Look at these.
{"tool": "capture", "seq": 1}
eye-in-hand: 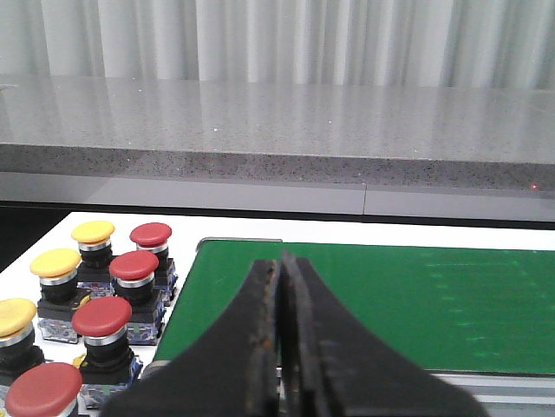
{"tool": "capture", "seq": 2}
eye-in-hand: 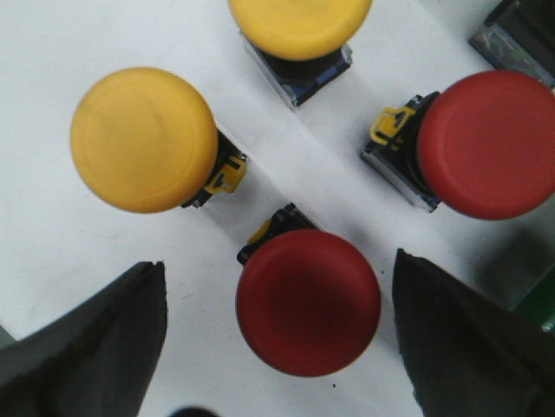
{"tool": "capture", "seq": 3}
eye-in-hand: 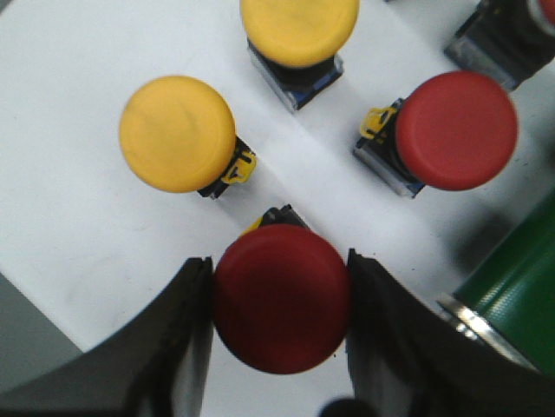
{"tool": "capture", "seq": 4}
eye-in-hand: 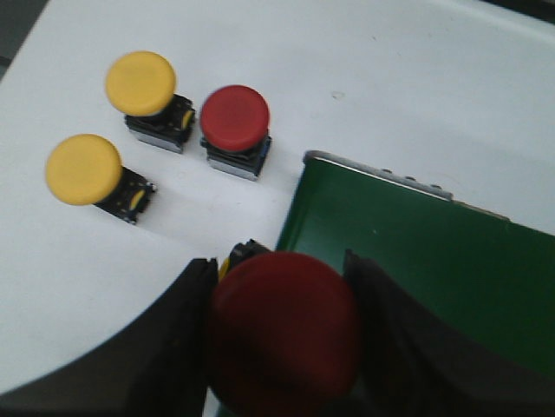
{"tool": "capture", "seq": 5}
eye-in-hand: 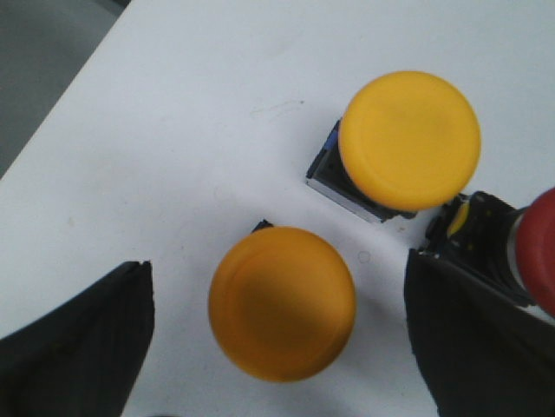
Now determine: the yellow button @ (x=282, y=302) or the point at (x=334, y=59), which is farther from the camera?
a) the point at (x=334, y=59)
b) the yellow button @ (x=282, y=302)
a
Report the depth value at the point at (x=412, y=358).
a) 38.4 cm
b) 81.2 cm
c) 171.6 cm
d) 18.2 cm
d
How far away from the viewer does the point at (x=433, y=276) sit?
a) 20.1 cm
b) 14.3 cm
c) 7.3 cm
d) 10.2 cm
d
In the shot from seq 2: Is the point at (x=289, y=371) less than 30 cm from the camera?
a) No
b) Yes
b
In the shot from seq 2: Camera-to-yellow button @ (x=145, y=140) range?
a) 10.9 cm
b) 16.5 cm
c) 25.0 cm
a
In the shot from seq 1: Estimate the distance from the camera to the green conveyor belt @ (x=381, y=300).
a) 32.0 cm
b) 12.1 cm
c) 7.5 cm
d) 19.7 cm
a
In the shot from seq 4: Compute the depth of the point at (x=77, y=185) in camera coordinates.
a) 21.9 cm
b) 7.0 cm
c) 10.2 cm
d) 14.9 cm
a
